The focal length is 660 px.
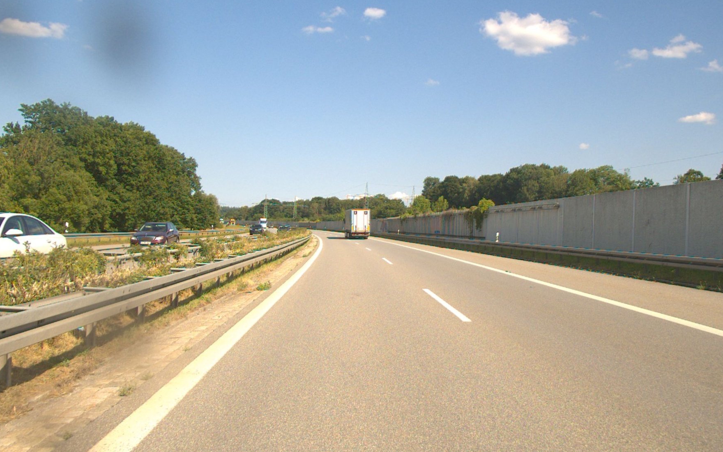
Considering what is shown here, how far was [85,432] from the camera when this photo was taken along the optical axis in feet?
16.3

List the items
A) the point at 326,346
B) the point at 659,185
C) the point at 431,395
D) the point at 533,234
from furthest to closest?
1. the point at 533,234
2. the point at 659,185
3. the point at 326,346
4. the point at 431,395

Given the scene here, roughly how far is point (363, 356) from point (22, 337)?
3820 mm

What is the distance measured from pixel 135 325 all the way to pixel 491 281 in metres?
11.9

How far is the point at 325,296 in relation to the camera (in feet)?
49.0

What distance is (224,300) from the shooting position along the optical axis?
1446 centimetres

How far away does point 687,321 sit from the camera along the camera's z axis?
36.2ft

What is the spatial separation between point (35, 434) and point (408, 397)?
304cm

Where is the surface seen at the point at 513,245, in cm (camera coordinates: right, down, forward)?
(839, 102, 3666)

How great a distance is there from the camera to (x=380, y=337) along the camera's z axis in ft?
30.7

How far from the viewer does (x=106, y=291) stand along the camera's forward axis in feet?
23.5

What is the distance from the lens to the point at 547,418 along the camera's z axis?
17.5 ft

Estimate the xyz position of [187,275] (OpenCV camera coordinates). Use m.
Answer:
(-2.82, 0.77, 10.77)

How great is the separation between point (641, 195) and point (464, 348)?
20.4 m

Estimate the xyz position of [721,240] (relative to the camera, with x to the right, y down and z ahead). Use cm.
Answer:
(1131, 43, 2078)

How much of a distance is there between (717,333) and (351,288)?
905cm

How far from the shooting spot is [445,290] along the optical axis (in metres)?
16.4

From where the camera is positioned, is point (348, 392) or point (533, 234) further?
point (533, 234)

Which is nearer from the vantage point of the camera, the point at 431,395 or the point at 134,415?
the point at 134,415

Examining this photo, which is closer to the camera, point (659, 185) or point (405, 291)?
point (405, 291)

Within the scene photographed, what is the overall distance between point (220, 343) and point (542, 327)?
16.0 feet

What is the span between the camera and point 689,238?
22.6 metres

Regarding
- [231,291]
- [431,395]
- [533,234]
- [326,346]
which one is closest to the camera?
[431,395]
